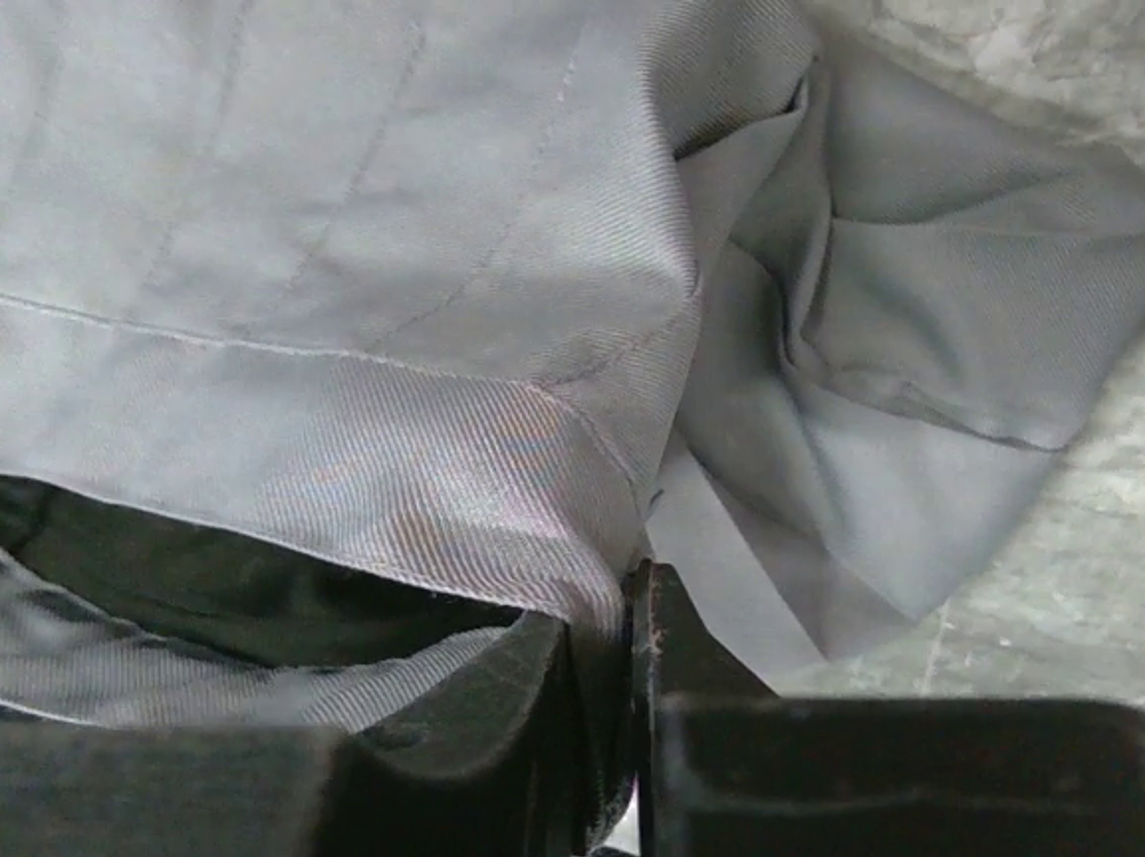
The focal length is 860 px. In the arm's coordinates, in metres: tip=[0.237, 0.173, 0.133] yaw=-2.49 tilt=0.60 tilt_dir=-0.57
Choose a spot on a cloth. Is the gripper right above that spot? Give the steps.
Cloth: pixel (306, 276)
Going straight down, the gripper lands at: (723, 432)
Offset right in the image ≈ -0.081 m
Offset up in the image ≈ 0.047 m
Image right, in the arm's axes = (cos(yaw), sin(yaw)) = (cos(-2.49), sin(-2.49)) = (-0.795, -0.606)
Image up, in the arm's axes = (-sin(yaw), cos(yaw)) = (0.606, -0.795)
Move = offset right × image right + offset up × image up = -0.081 × (-0.795, -0.606) + 0.047 × (0.606, -0.795) = (0.093, 0.012) m
Goal = tip + move = (0.237, 0.173) + (0.093, 0.012) = (0.330, 0.185) m
Distance to move = √(0.093² + 0.012²) = 0.094 m
Lined up (within 0.02 m)? 0.094 ≥ 0.02, so no
